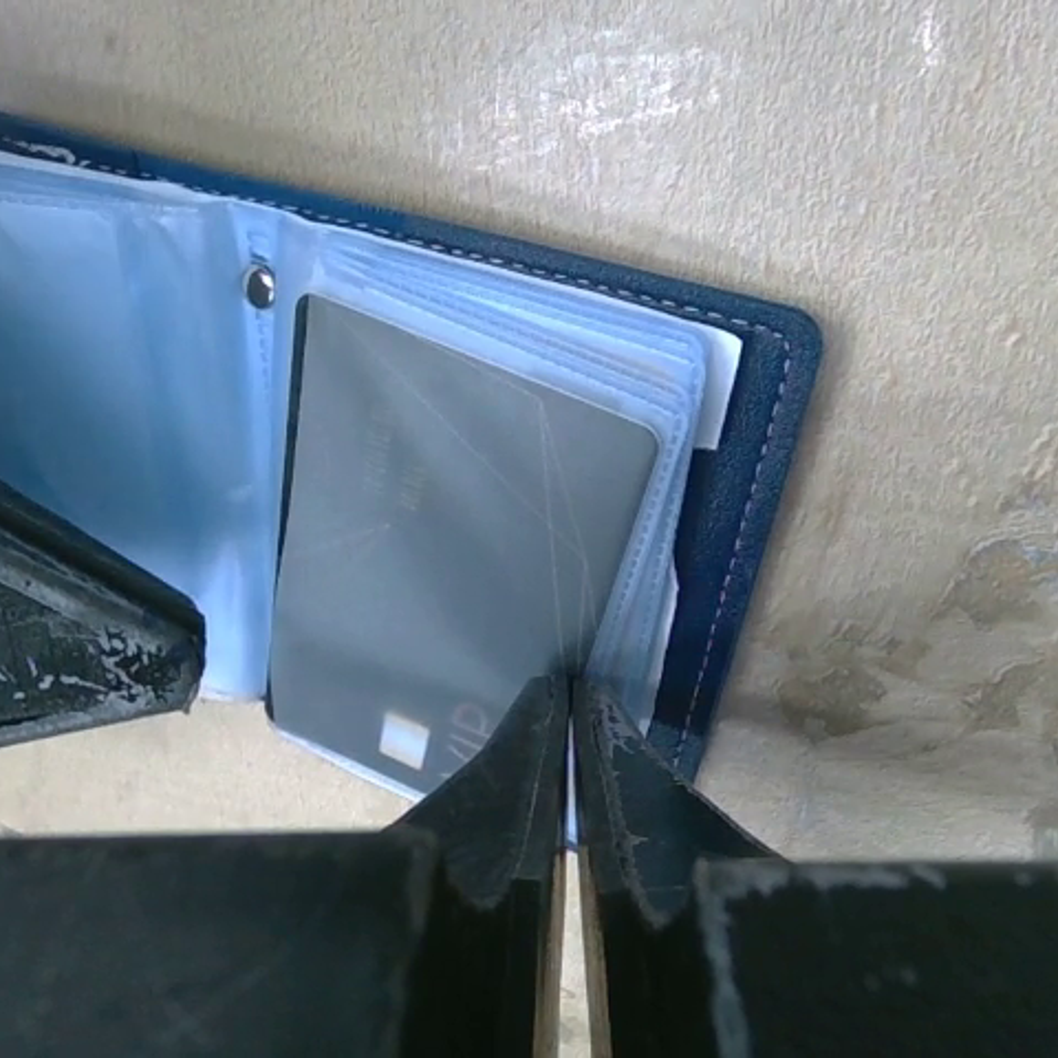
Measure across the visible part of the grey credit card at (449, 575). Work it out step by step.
Actual span ~ 5.5 cm
Edges: (287, 511), (594, 632)
Span in pixels = sqrt((594 - 287)**2 + (632 - 511)**2) = 330 px
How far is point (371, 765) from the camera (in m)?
0.174
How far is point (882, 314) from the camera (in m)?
0.118
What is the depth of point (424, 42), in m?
0.128
